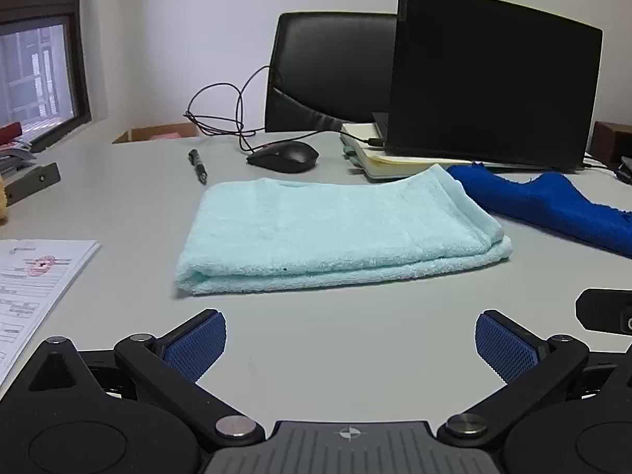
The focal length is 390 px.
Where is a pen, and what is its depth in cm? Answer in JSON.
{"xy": [199, 165], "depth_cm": 52.9}
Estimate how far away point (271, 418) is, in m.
0.20
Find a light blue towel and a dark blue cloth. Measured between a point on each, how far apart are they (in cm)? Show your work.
Light blue towel: at (337, 236), depth: about 34.3 cm
Dark blue cloth: at (557, 204), depth: about 37.8 cm
Offset in the image plane: about 23.2 cm
Depth offset = 37.8 - 34.3 = 3.5 cm
Distance = sqrt(offset in the image plane^2 + depth offset^2) = sqrt(23.2^2 + 3.5^2) = 23.5 cm
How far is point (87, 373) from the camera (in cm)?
6.6
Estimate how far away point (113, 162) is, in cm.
58.7
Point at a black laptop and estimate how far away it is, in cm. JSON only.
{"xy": [489, 79], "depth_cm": 46.9}
